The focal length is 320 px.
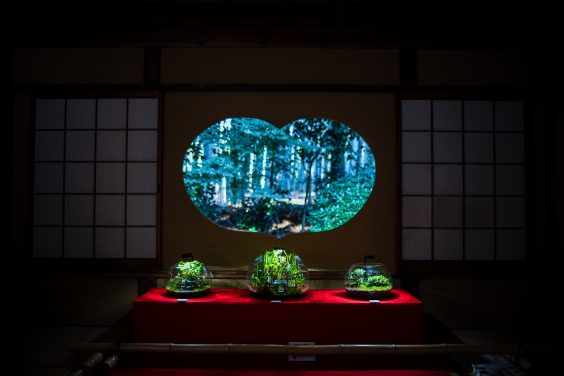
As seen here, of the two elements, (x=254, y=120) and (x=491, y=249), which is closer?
(x=491, y=249)

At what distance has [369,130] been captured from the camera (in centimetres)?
332

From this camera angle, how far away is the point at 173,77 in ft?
10.9

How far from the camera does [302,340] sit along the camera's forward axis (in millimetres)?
2498

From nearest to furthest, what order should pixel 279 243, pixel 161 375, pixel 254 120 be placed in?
pixel 161 375 → pixel 279 243 → pixel 254 120

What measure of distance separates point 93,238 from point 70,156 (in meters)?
0.91

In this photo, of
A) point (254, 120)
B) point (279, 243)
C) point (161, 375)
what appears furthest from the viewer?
point (254, 120)

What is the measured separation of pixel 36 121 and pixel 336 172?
4.77 m

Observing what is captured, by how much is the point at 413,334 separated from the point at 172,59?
3447 millimetres

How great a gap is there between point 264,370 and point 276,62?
9.44 feet

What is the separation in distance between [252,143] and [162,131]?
271 centimetres

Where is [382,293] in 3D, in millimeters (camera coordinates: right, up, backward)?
(827, -866, -2600)

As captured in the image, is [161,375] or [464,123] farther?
[464,123]

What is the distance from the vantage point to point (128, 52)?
3.36 m

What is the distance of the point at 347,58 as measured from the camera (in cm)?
334

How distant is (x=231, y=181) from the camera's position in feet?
20.2

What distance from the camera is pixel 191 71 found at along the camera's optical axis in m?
3.34

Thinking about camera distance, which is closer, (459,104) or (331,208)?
(459,104)

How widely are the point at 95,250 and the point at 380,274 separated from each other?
287cm

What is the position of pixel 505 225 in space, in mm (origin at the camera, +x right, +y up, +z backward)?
(2349, -394, -3322)

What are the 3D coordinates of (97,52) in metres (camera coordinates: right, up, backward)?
(-1.97, 1.44, -3.37)

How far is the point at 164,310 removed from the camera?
251cm

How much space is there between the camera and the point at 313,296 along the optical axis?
107 inches
